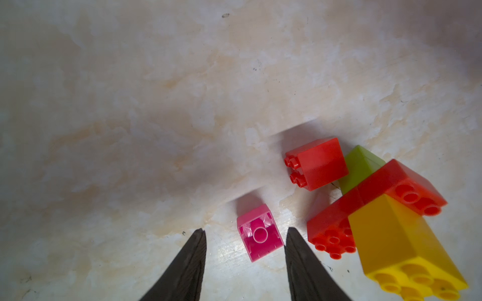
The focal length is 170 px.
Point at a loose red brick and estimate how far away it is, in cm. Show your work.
Location: (317, 162)
Endpoints: (290, 175), (342, 153)
Span in the image = √((342 - 290)² + (175 - 153)²) = 56 px
Actual span ≈ 4.9 cm
Depth = focal length · actual span / span in the image = 170 · 4.9 / 56 = 14.9 cm
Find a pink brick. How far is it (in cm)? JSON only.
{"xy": [259, 236], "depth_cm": 15.1}
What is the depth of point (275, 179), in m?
0.173
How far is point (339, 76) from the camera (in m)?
0.181
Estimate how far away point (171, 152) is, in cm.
16.5
